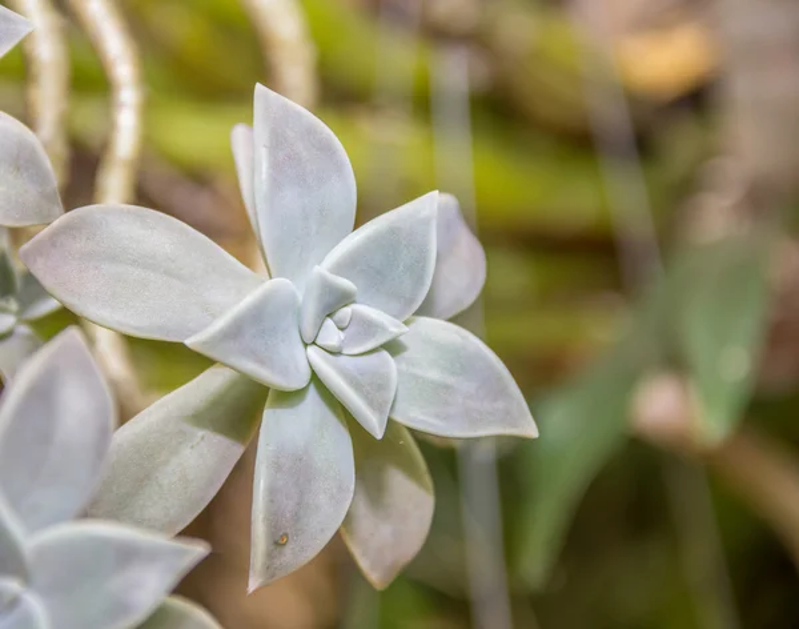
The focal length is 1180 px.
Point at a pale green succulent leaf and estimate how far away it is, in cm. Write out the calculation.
Location: (137, 272)
Opposite edges: (23, 248), (247, 293)
Size in the image = sqrt((247 - 23)^2 + (293 - 248)^2) = 228 px
Physical size ≈ 3.5 cm
Distance = focal length * physical size / size in the image = 1180 * 3.5 / 228 = 18.1 cm
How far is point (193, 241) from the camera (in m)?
0.189
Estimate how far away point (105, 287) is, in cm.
17.9
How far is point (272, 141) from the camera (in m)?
0.186
